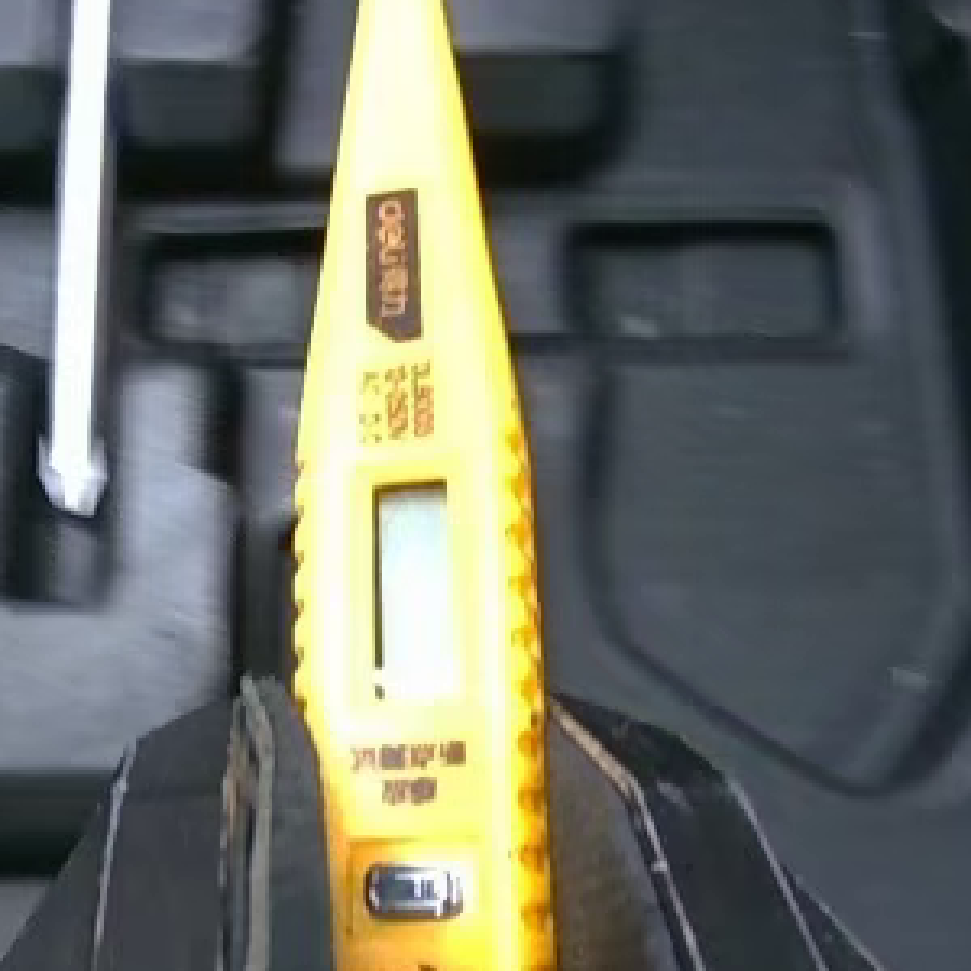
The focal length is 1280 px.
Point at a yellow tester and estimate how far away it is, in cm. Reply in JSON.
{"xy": [409, 464], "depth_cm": 9.6}
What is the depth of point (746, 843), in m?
0.07
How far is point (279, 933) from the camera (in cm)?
6.7
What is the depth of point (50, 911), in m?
0.07
